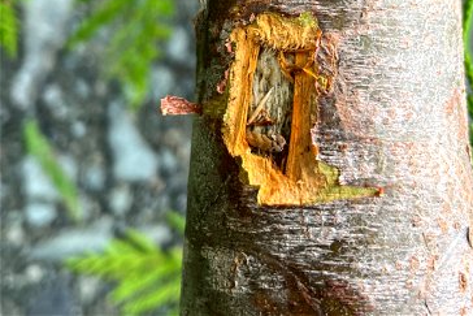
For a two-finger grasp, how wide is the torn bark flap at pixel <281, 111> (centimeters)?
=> 1.9 cm
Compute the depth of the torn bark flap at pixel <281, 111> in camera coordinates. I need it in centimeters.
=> 17.7 cm
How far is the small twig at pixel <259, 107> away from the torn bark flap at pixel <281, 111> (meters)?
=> 0.004 m
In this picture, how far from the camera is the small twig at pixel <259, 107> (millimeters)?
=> 178 mm
